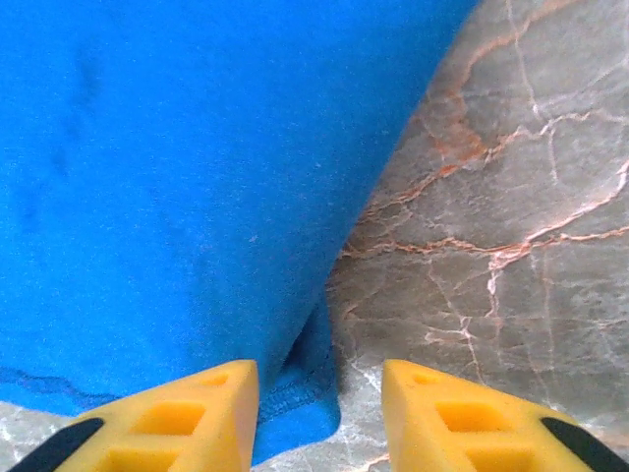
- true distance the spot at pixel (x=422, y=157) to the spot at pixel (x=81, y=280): 11.0 cm.
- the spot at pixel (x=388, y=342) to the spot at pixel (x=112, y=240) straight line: 8.5 cm.
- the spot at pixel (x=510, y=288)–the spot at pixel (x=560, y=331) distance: 1.5 cm.
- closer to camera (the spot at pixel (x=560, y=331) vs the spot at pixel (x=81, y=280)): The spot at pixel (x=560, y=331).
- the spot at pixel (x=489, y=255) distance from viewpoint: 8.9 cm.
